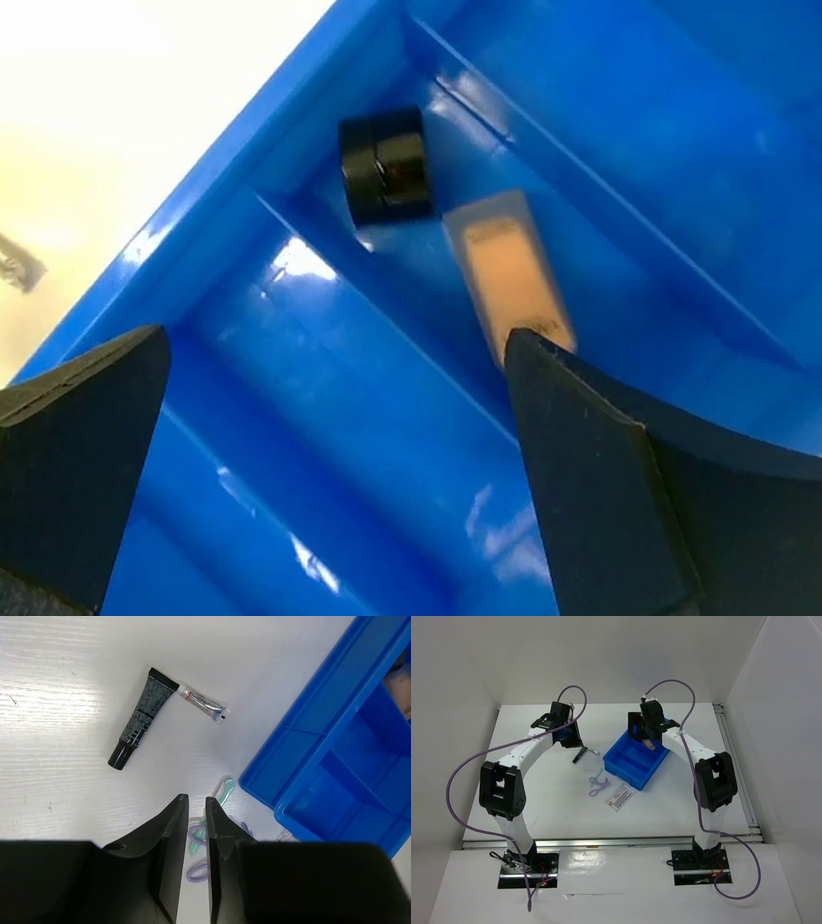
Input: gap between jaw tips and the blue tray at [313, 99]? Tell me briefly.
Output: Looks like 92 millimetres.
